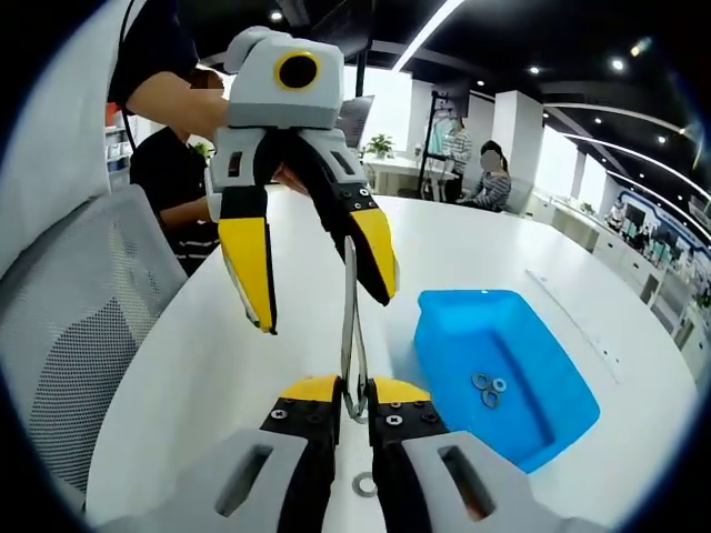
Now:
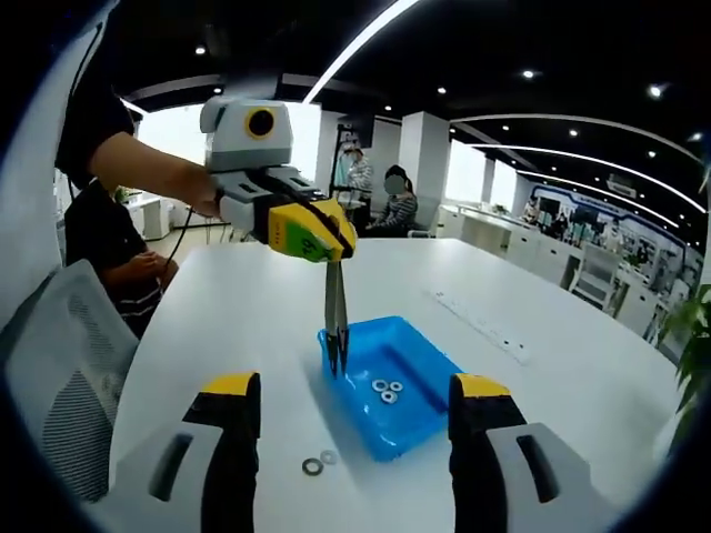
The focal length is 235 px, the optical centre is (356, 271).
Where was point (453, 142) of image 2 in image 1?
[546, 128]
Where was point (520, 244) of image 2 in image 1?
[606, 249]
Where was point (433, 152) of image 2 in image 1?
[526, 135]
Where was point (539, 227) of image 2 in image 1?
[623, 236]
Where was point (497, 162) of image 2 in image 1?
[587, 157]
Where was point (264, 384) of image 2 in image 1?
[331, 354]
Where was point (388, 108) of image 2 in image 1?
[480, 83]
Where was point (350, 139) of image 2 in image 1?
[445, 107]
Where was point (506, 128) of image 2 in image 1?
[598, 121]
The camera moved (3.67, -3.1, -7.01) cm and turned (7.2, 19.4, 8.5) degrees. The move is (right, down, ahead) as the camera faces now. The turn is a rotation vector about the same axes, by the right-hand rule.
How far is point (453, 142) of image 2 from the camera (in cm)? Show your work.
Same point in image 1: (546, 128)
Lens distortion: too large to triangulate
Depth by eye: about 452.5 cm
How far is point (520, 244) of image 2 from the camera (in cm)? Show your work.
Same point in image 1: (606, 249)
Lens distortion: too large to triangulate
Depth by eye: about 209.4 cm
